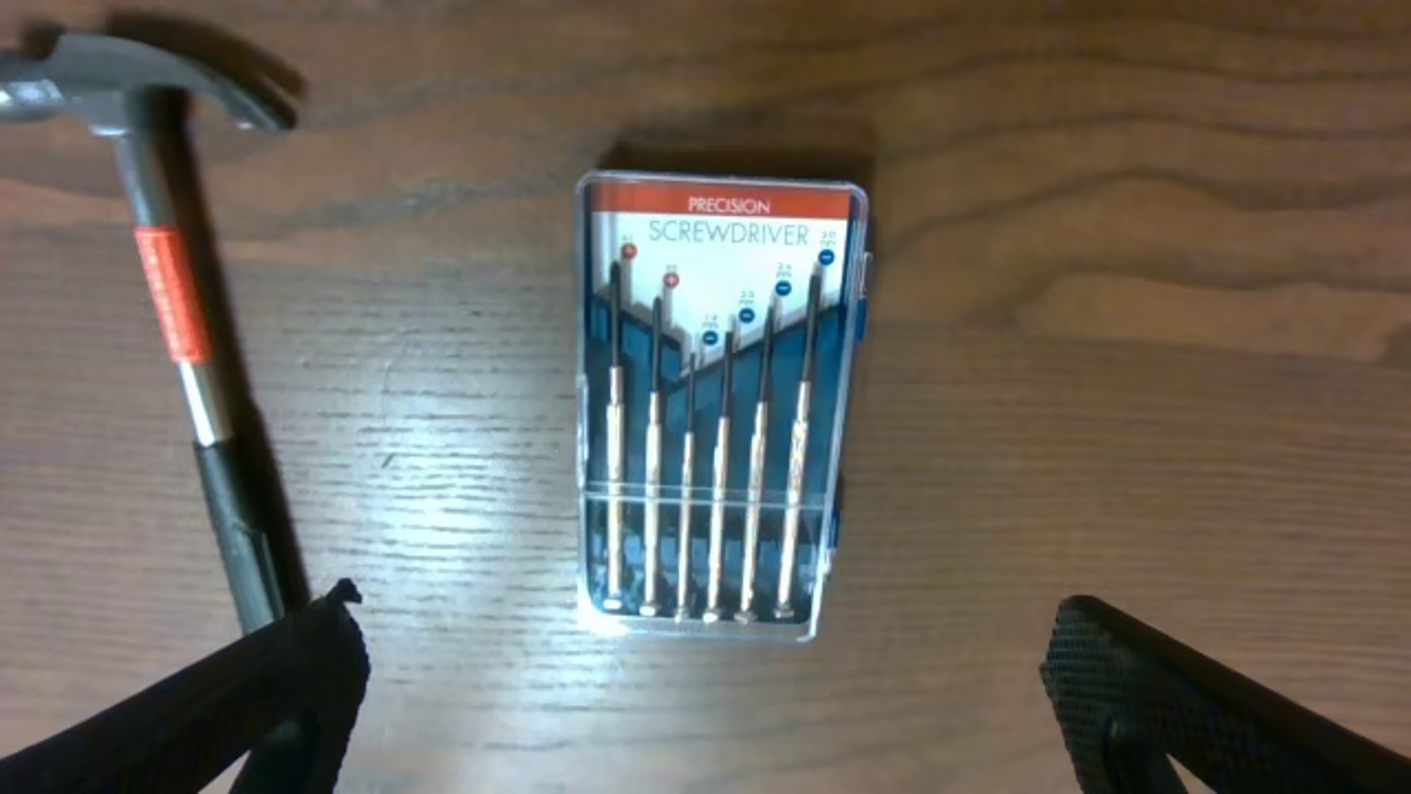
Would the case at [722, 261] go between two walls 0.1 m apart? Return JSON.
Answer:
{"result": true}
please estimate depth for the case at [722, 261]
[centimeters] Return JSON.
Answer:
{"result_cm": 18.6}
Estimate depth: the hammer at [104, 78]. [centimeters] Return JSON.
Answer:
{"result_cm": 16.4}
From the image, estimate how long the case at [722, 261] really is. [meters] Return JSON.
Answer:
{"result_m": 0.133}
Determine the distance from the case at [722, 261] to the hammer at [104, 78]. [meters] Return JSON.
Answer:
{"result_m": 0.150}
